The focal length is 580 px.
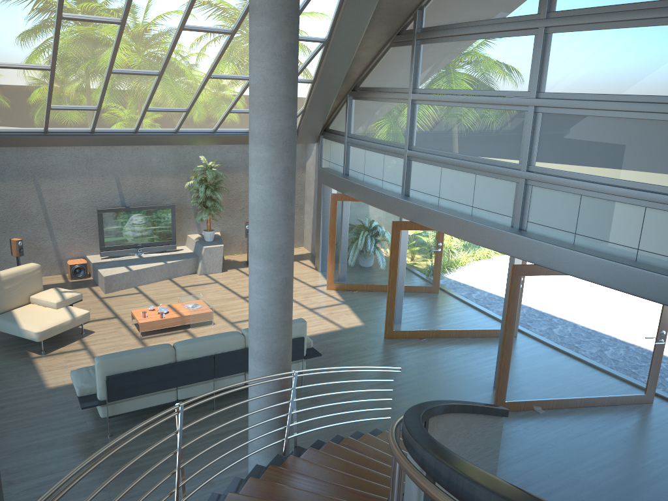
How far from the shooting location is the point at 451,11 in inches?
322

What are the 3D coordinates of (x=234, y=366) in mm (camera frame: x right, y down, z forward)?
(-1237, 1440, 7195)

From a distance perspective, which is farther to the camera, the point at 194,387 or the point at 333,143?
the point at 333,143

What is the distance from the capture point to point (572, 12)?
6462mm

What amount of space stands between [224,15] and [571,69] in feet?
14.9

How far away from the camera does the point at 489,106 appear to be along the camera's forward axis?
7673 millimetres

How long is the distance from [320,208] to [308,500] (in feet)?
29.2

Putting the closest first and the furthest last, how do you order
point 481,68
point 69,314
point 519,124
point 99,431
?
point 99,431
point 519,124
point 481,68
point 69,314

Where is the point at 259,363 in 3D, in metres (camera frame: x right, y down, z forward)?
(-0.64, 0.97, 4.97)

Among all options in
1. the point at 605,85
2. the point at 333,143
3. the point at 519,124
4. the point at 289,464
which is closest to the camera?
the point at 289,464

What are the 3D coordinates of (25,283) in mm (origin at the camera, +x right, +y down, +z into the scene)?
(-4858, 518, 9099)

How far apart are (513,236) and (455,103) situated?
2.26m

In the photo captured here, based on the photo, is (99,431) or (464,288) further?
(464,288)

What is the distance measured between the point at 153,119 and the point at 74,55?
2.50 meters

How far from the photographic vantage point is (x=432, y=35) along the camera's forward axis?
27.9 ft

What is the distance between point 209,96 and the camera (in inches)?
398

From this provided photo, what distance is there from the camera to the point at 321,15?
8404 mm

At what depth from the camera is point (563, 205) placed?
685cm

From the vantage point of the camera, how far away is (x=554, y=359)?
7363 millimetres

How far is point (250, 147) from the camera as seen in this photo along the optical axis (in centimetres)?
456

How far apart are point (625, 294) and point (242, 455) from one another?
5.07 metres

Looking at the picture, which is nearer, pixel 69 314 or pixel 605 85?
pixel 605 85

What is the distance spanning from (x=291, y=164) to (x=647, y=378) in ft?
19.6
